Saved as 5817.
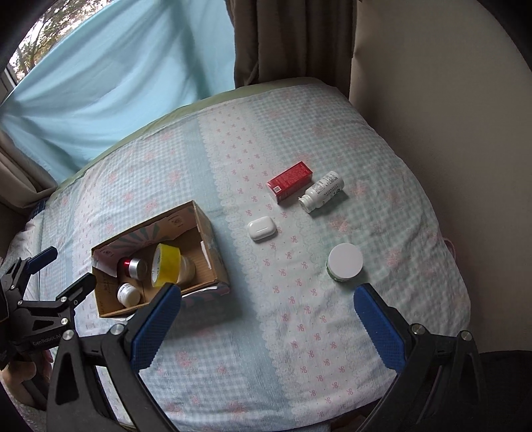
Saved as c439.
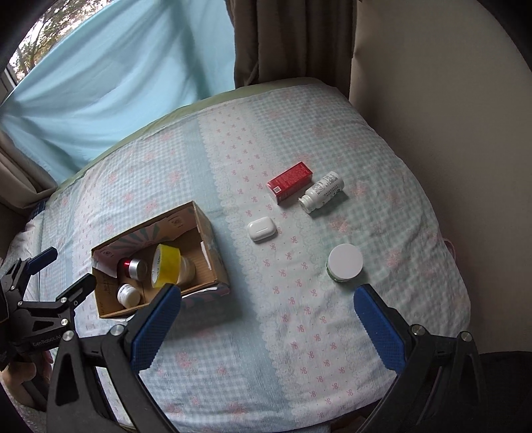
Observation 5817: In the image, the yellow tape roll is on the left.
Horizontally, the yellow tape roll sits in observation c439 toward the left.
